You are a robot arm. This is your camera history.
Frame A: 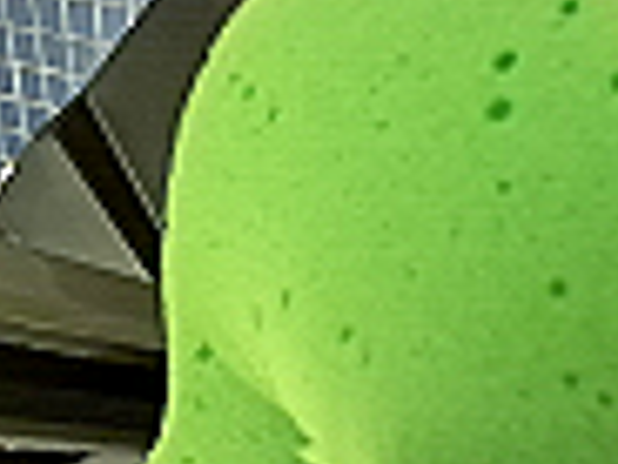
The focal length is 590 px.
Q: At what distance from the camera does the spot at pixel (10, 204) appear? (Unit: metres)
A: 0.527
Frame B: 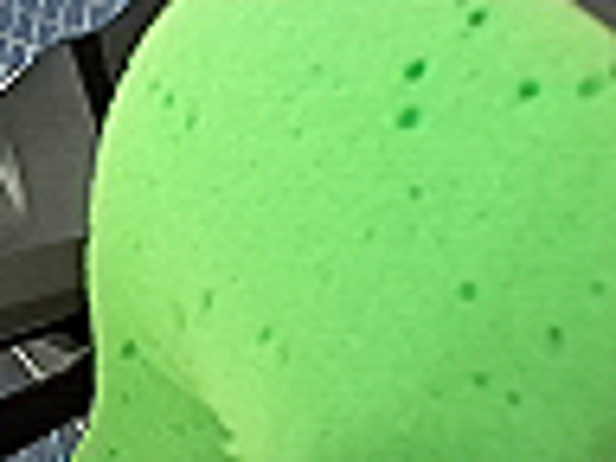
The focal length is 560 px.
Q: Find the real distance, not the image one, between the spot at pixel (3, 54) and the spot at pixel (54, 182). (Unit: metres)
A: 0.524
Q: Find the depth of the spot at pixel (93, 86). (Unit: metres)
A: 0.554
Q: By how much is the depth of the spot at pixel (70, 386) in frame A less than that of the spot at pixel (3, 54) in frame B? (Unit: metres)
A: 0.683
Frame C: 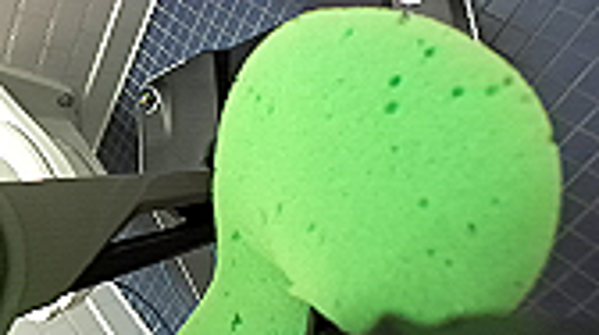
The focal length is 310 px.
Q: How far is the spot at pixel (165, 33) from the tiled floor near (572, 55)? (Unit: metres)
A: 1.055
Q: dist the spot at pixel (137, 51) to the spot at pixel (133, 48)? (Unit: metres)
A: 0.034
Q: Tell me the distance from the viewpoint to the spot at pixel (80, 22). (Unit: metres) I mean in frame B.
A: 0.855
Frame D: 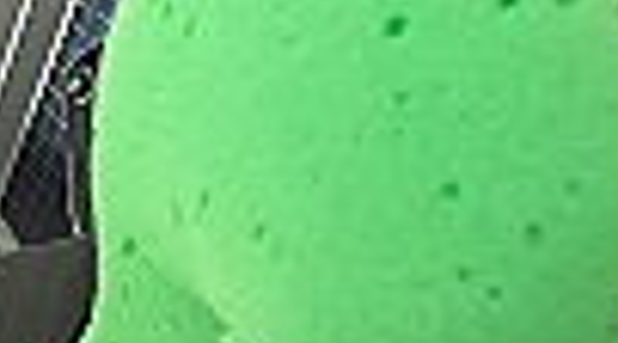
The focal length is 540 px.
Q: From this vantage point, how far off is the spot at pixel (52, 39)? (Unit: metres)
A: 1.125
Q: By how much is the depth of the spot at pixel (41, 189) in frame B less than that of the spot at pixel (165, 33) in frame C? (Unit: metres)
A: 0.451
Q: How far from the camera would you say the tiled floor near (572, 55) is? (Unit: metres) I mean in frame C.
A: 0.560
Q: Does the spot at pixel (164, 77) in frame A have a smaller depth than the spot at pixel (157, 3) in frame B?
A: Yes
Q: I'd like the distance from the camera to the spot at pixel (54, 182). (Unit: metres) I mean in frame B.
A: 0.556
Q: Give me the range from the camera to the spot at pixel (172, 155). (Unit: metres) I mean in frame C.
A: 0.629
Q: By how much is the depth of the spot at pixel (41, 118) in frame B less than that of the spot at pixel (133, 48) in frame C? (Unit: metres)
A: 0.538
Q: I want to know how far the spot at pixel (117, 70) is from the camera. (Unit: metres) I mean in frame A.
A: 0.474
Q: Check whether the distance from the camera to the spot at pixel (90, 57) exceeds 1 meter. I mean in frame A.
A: No
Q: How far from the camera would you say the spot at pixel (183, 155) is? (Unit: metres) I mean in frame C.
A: 0.612
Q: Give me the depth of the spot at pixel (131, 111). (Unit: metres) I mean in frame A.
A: 0.477
